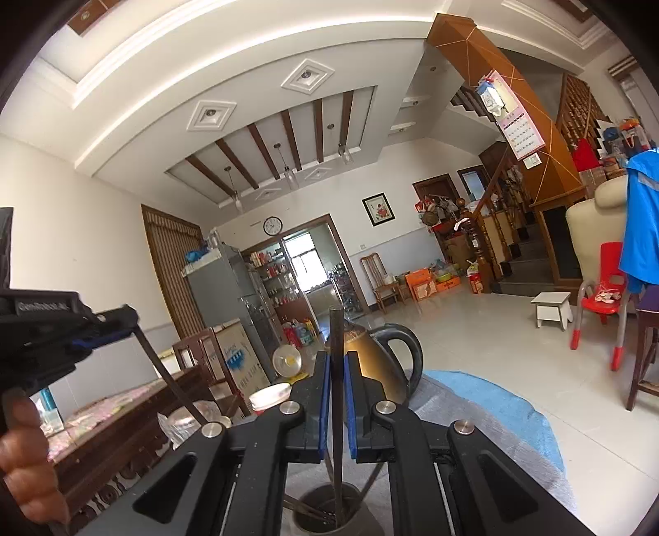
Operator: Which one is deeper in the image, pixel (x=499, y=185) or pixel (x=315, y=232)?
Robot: Pixel (x=315, y=232)
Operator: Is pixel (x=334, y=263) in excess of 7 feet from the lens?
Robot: Yep
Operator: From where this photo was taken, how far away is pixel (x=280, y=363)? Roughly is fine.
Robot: 8 feet
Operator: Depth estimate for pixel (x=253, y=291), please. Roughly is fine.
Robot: 11 feet
